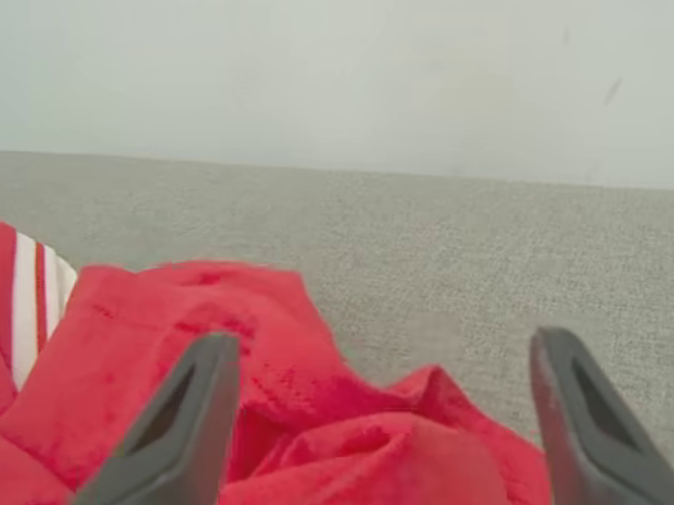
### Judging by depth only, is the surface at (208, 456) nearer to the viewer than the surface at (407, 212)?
Yep

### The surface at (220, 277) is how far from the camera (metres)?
0.259 metres

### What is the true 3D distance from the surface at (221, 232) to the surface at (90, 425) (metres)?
0.183 metres

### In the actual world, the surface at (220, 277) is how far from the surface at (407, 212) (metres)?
0.141 metres

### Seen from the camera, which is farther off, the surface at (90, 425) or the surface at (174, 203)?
The surface at (174, 203)

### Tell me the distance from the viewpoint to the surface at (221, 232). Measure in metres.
0.376 metres

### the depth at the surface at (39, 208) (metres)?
0.440 metres

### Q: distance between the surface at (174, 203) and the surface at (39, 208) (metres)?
0.083 metres

